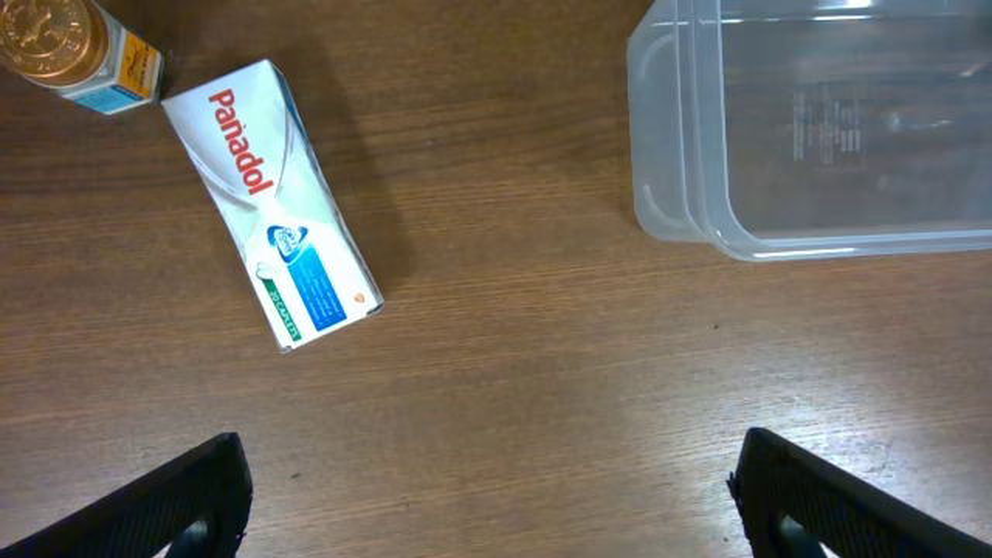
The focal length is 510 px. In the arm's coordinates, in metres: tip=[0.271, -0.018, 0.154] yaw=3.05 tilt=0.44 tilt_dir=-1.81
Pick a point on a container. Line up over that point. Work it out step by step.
Container: at (811, 101)
Spot straight below the gripper: (473, 337)
Error right in the image ≈ 0.183 m
Error up in the image ≈ 0.130 m
Image right, in the arm's axes = (cos(yaw), sin(yaw)) = (cos(3.05), sin(3.05)) = (-0.996, 0.091)
Image up, in the arm's axes = (-sin(yaw), cos(yaw)) = (-0.091, -0.996)
Move = error right × image right + error up × image up = 0.183 × (-0.996, 0.091) + 0.130 × (-0.091, -0.996) = (-0.194, -0.113) m
Target = tip + move = (0.271, -0.018) + (-0.194, -0.113) = (0.077, -0.131) m
Distance to move = √((-0.194)² + (-0.113)²) = 0.225 m
Lined up to begin with (within 0.02 m)? 0.225 ≥ 0.02, so no
